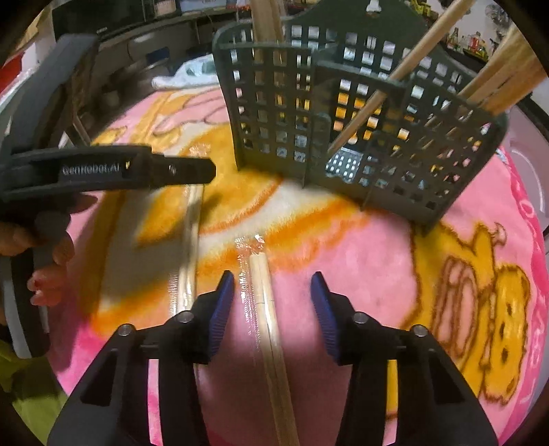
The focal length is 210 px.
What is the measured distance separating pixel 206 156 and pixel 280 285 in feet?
0.467

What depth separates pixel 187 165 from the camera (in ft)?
0.392

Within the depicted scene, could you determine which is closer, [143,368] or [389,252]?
[143,368]

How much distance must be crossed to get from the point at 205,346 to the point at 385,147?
0.444ft

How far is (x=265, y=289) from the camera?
4.57 inches

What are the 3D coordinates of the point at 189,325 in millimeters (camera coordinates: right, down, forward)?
(-34, 40, 74)

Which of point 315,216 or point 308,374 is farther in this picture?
point 315,216

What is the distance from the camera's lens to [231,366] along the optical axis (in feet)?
0.321

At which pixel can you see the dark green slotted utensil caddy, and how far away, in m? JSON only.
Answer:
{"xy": [309, 113], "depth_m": 0.112}

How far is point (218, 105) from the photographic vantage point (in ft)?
0.838

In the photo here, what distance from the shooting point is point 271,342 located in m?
0.101

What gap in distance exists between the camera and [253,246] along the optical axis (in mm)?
138

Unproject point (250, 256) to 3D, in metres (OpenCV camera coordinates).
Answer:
(-0.014, 0.020, 0.132)

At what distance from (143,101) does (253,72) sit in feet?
1.224

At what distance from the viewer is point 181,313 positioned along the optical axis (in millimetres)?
81

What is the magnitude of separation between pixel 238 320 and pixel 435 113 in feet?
0.520

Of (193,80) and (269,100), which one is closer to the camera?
(269,100)

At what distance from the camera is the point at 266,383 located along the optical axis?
9.2 cm
